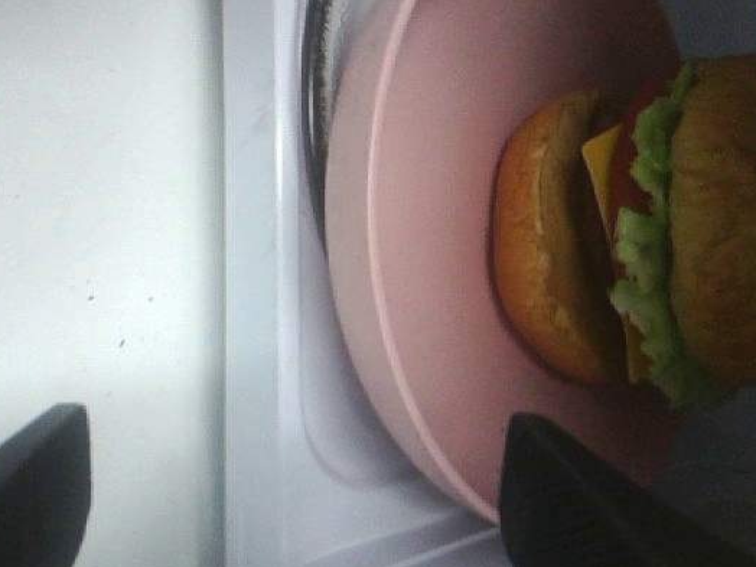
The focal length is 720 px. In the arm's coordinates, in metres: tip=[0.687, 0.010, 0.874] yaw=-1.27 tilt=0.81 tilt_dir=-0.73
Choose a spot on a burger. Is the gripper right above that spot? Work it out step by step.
Burger: pixel (631, 243)
Going straight down, the gripper lands at: (45, 392)
Error right in the image: about 0.111 m
Error up in the image: about 0.041 m
Image right, in the arm's axes = (cos(yaw), sin(yaw)) = (cos(-1.27), sin(-1.27)) = (0.296, -0.955)
Image up, in the arm's axes = (-sin(yaw), cos(yaw)) = (0.955, 0.296)
Move = error right * image right + error up * image up = 0.111 * (0.296, -0.955) + 0.041 * (0.955, 0.296) = (0.072, -0.094) m
New position = tip + move = (0.687, 0.010) + (0.072, -0.094) = (0.759, -0.084) m
Length of the move = sqrt(0.072^2 + (-0.094)^2) = 0.118 m
Lined up (within 0.02 m)? 0.118 >= 0.02, so no
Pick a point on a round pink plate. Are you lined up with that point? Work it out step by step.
Round pink plate: pixel (423, 212)
Going straight down, the gripper lands at: (45, 392)
Error right in the image: about 0.093 m
Error up in the image: about 0.052 m
Image right, in the arm's axes = (cos(yaw), sin(yaw)) = (cos(-1.27), sin(-1.27)) = (0.296, -0.955)
Image up, in the arm's axes = (-sin(yaw), cos(yaw)) = (0.955, 0.296)
Move = error right * image right + error up * image up = 0.093 * (0.296, -0.955) + 0.052 * (0.955, 0.296) = (0.077, -0.073) m
New position = tip + move = (0.687, 0.010) + (0.077, -0.073) = (0.764, -0.063) m
Length of the move = sqrt(0.077^2 + (-0.073)^2) = 0.106 m
Lined up (within 0.02 m)? 0.106 >= 0.02, so no
